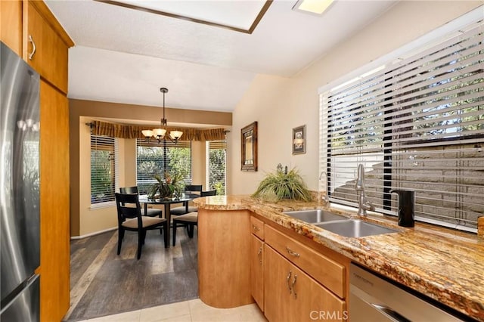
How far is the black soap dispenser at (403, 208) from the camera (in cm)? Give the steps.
Edge pixels: (402, 188), (402, 226)
Physical size ≈ 21.8 cm
Apparent size = 226 - 188 = 38 px
Focal length ≈ 230 px
Distance = focal length · physical size / apparent size = 230 · 21.8 / 38 = 131.9 cm
